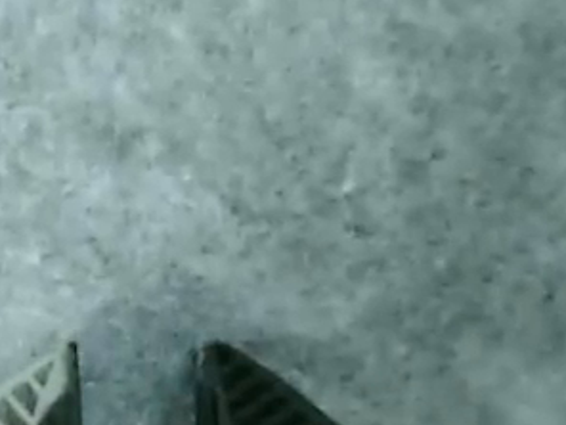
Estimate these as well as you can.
Operator: Let me know the depth of the spot at (553, 148). Use cm. Number only.
Robot: 13.8
Operator: Let me know the depth of the spot at (524, 402). Use cm. Number only.
Robot: 14.8
Operator: Let me know the depth of the spot at (29, 278). Use cm. Number only.
Robot: 13.1
Operator: Let me know the depth of the spot at (484, 167). Use cm. Number only.
Robot: 13.7
